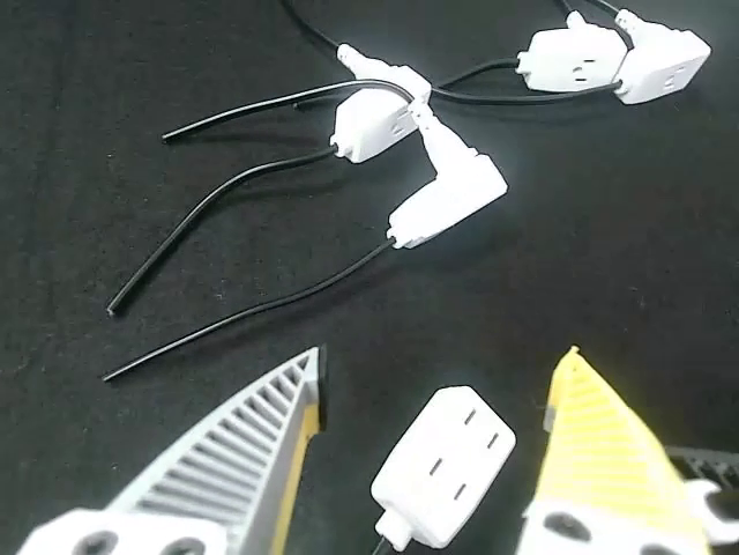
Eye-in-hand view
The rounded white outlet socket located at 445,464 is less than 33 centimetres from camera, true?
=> yes
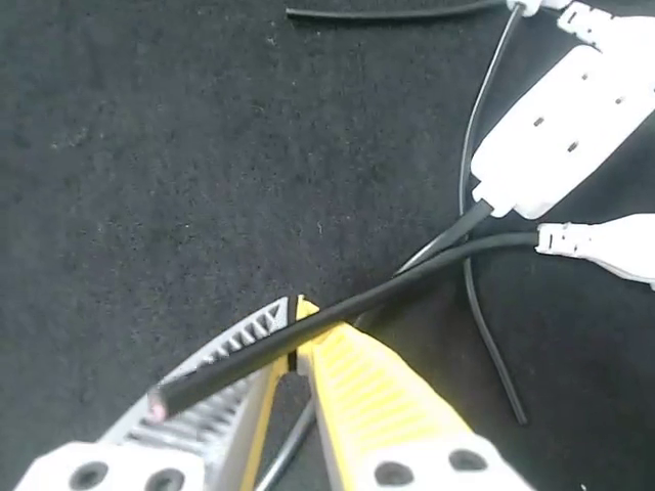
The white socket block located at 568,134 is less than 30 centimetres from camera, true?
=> yes
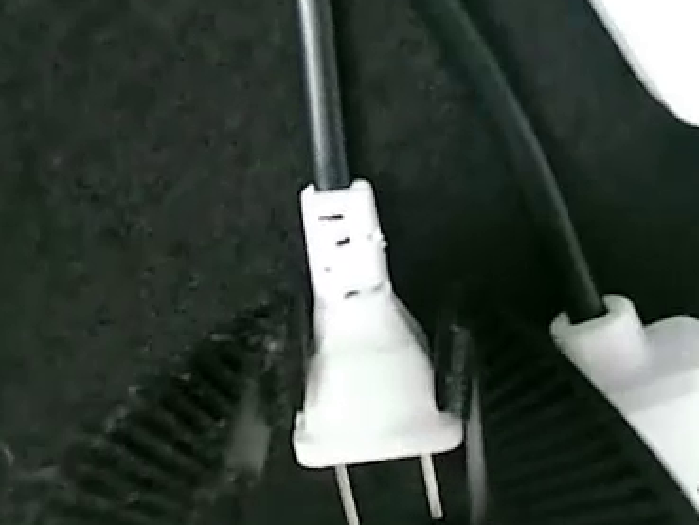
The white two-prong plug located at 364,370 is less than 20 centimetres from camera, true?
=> yes
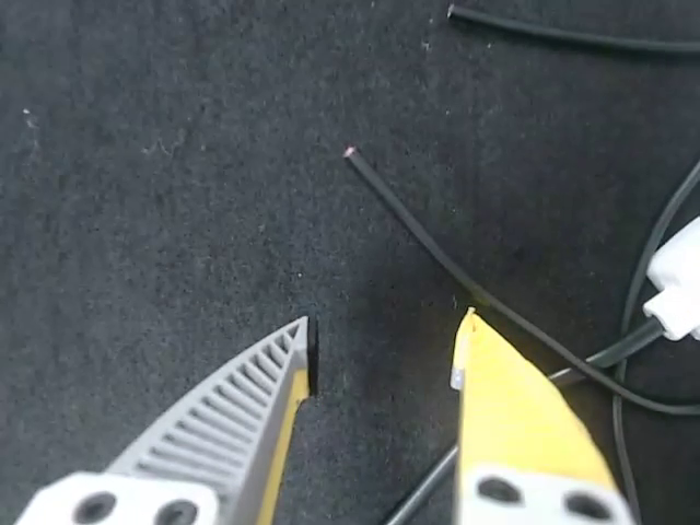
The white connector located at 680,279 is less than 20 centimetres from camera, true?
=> yes
